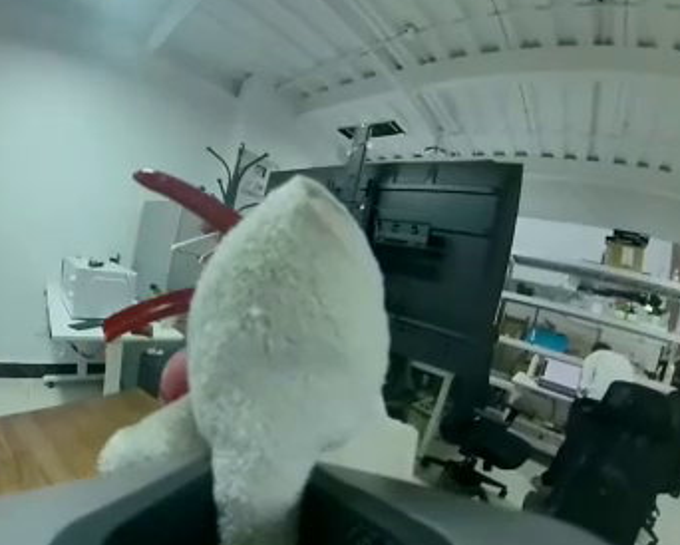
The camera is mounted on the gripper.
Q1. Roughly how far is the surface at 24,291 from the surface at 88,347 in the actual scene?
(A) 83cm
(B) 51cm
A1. A

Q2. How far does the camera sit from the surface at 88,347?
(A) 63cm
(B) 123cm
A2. B

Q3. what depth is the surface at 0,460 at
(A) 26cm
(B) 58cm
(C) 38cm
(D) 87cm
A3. A

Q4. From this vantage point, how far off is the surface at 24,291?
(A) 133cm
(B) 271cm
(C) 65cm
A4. A

